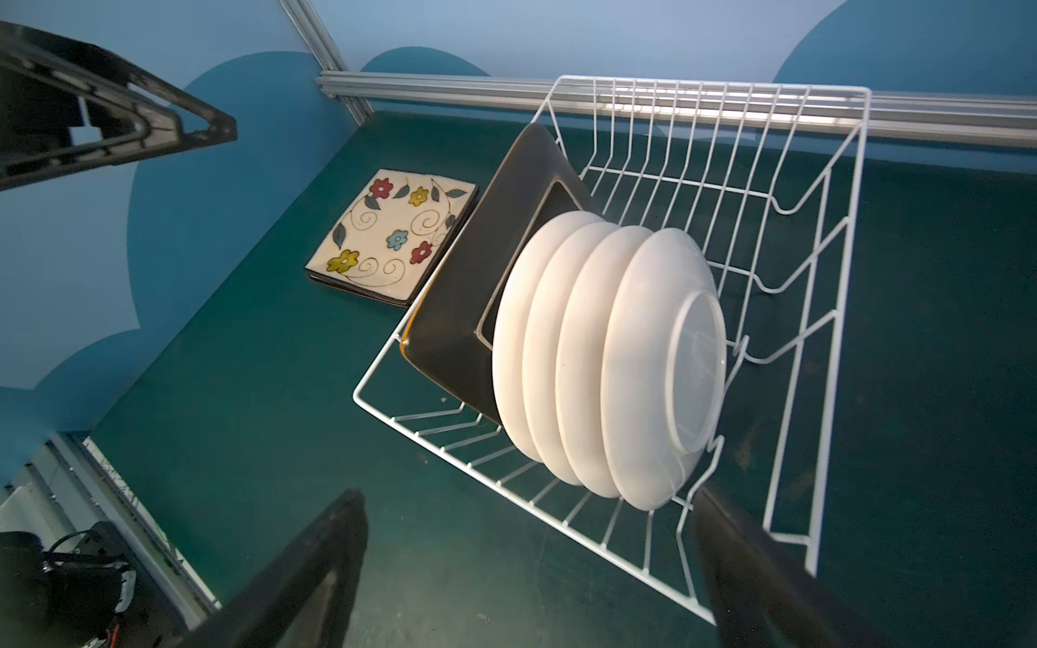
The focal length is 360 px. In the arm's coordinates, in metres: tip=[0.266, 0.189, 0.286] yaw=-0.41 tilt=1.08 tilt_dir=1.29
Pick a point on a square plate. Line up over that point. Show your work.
Square plate: pixel (466, 292)
Going straight down, the gripper lands at: (591, 539)
Error right in the picture ~ -0.052 m
Error up in the picture ~ 0.123 m
Picture right, in the arm's axes = (cos(yaw), sin(yaw)) = (cos(-0.41), sin(-0.41)) = (0.917, -0.399)
Picture up, in the arm's axes = (-sin(yaw), cos(yaw)) = (0.399, 0.917)
Move = error right * picture right + error up * picture up = -0.052 * (0.917, -0.399) + 0.123 * (0.399, 0.917) = (0.001, 0.134) m
Target = tip + move = (0.266, 0.189) + (0.001, 0.134) = (0.267, 0.323) m
Distance to move = sqrt(0.001**2 + 0.134**2) = 0.134 m
Lined up to begin with (within 0.02 m)? 0.134 >= 0.02, so no
